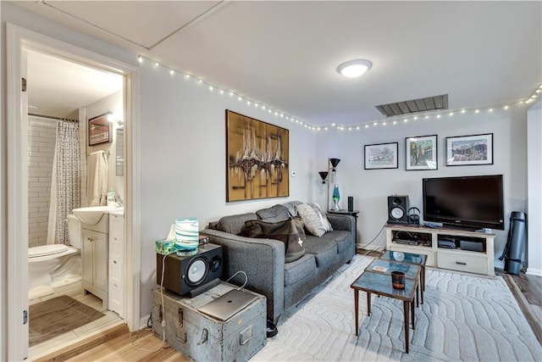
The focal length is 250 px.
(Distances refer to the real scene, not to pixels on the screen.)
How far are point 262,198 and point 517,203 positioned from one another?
3.44 meters

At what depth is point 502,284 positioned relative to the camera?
2.92m

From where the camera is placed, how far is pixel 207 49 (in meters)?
2.07

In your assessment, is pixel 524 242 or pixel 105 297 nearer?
pixel 105 297

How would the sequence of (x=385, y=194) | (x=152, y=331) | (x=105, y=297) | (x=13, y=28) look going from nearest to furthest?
(x=13, y=28), (x=152, y=331), (x=105, y=297), (x=385, y=194)

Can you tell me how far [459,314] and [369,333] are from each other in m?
0.93

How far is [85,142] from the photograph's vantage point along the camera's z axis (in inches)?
139

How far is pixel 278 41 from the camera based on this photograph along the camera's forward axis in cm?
194

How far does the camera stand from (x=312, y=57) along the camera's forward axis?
218 centimetres

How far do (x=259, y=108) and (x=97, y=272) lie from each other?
268cm

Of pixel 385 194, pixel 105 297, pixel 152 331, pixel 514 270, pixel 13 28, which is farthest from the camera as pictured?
pixel 385 194

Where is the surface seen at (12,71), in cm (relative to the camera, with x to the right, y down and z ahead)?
(-156, -66, 154)

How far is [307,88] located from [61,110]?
3512 mm

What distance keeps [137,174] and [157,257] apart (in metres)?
0.70

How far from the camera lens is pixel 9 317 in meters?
1.53

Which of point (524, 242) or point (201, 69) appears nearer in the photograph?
point (201, 69)

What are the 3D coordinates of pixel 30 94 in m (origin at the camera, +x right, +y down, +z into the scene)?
(-2.87, -1.03, 3.04)

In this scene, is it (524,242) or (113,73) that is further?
(524,242)

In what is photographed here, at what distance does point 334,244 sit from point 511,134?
2.91m

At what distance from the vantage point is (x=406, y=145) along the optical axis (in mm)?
4184

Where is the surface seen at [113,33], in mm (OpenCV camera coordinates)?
(-1135, -1059, 1831)

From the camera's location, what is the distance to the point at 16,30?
1540 mm

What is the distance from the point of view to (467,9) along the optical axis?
1.59 metres
